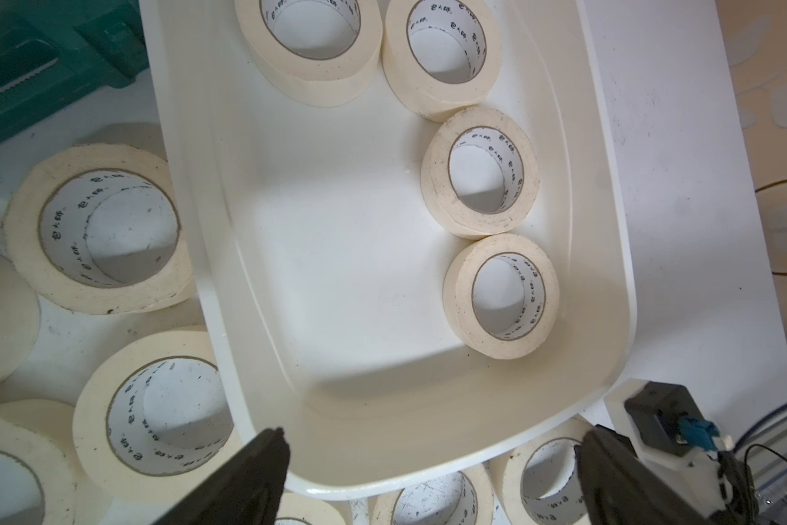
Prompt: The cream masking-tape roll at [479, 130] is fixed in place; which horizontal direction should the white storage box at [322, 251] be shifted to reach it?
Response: Right

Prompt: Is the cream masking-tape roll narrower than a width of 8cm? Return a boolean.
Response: False

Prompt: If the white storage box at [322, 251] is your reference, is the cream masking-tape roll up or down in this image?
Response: Up

